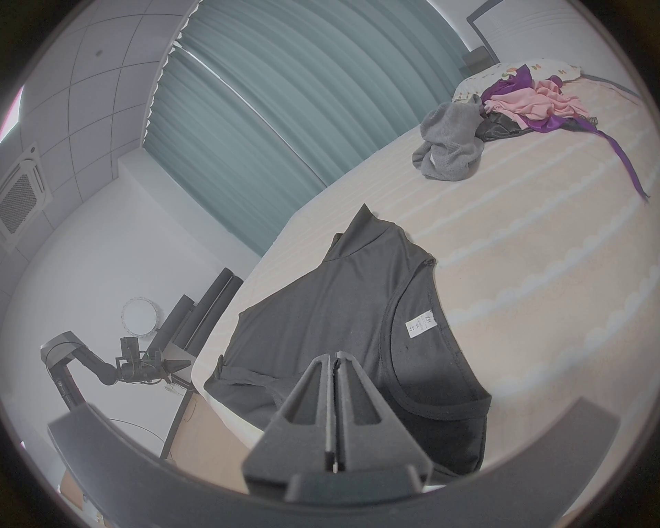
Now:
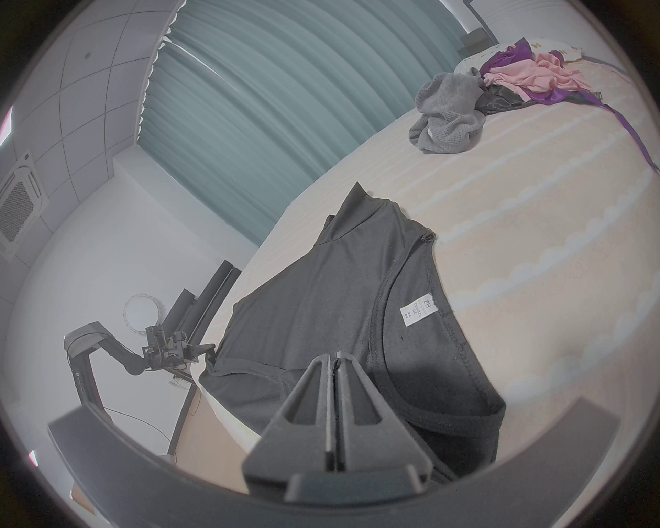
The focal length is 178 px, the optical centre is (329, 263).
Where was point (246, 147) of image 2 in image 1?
[252, 157]
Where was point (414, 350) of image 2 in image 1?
[417, 357]
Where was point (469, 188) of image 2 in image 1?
[466, 217]
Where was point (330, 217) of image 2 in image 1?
[338, 235]
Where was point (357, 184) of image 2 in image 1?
[364, 205]
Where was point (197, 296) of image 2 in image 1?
[196, 302]
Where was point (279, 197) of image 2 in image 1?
[281, 207]
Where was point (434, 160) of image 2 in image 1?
[435, 186]
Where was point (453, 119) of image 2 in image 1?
[454, 150]
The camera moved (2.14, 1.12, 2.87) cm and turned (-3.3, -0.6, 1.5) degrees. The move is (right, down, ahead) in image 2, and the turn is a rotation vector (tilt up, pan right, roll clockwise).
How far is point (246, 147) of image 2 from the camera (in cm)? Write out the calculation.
Match in image 1: (252, 157)
Lens distortion: too large to triangulate
Estimated depth ≈ 153.1 cm
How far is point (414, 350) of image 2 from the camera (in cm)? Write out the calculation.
Match in image 1: (417, 357)
Lens distortion: too large to triangulate
Estimated depth ≈ 12.5 cm
